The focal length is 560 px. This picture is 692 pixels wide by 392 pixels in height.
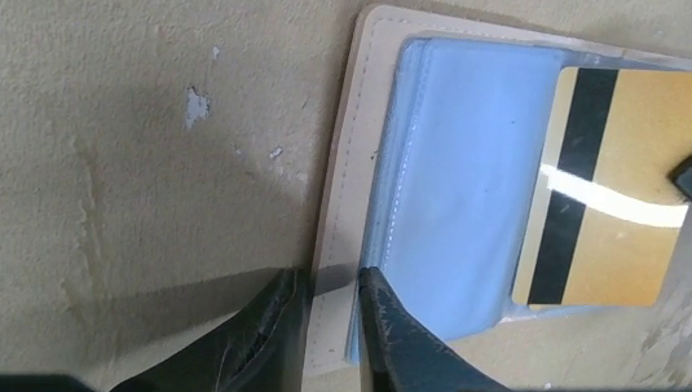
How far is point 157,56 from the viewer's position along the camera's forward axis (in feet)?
0.368

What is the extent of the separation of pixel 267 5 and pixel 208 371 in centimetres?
7.7

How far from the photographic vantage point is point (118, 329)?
0.133 m

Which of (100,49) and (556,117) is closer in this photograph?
(100,49)

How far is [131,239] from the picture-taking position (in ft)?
0.412

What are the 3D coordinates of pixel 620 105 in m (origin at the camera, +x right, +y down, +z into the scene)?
(0.085, -0.028, 0.169)

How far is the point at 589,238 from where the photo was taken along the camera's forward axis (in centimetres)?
18.6

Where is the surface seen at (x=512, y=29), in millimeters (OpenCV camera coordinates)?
(47, -47, 154)

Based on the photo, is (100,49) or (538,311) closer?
(100,49)

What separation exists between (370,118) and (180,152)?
0.047 meters

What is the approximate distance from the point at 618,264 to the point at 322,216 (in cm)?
11.3

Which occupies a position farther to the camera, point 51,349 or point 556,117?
point 556,117

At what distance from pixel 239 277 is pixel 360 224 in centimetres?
3.4

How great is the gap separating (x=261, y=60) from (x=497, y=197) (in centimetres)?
8.4

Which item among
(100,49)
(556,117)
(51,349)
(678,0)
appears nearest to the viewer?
(100,49)

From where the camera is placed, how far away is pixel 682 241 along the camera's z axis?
263 mm

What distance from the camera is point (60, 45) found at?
0.103m

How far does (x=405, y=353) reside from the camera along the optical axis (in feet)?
0.284

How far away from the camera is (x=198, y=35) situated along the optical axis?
0.376 ft

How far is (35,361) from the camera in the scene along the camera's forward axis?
126 mm

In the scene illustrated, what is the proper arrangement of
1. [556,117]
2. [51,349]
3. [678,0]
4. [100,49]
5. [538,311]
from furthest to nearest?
1. [538,311]
2. [678,0]
3. [556,117]
4. [51,349]
5. [100,49]

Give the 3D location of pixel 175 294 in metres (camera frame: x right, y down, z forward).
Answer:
(-0.042, 0.024, 0.137)

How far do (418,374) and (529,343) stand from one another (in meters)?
0.169
